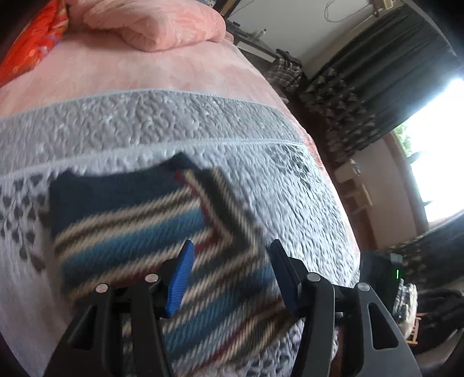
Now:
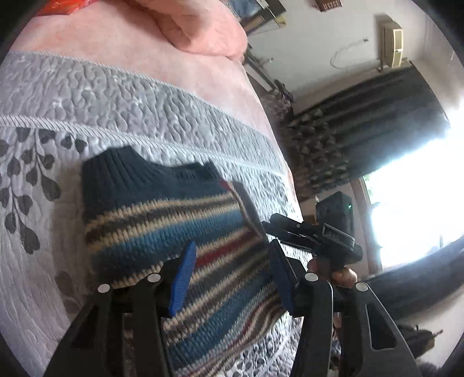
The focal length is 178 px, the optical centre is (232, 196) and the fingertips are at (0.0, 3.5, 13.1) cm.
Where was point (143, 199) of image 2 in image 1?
[100, 213]
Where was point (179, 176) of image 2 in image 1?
[139, 179]
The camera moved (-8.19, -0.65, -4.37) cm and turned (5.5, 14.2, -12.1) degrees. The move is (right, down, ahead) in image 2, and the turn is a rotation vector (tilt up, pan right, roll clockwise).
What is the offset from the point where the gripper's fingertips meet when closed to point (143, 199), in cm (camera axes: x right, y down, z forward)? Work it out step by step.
In image 1: (100, 213)
Lens distortion: too large to triangulate
Depth ≈ 14.8 cm
Right of the camera ≈ -8.1 cm
Down from the camera ≈ 0.3 cm
From the fingertips = (right, down, depth) − fingertips = (-8.1, 0.3, 14.8) − (0.0, 3.5, 13.1) = (-8.1, -3.2, 1.7) cm
Is that point where the fingertips would close? no
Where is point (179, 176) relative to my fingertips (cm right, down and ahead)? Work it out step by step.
In image 1: (139, 179)
Lens distortion: too large to triangulate
Depth ≈ 20.8 cm
Right of the camera ≈ -6.4 cm
Down from the camera ≈ -2.4 cm
From the fingertips = (right, down, depth) − fingertips = (-6.4, -2.4, 20.8) − (0.0, 3.5, 13.1) = (-6.4, -5.9, 7.7) cm
Is that point where the fingertips would close? no
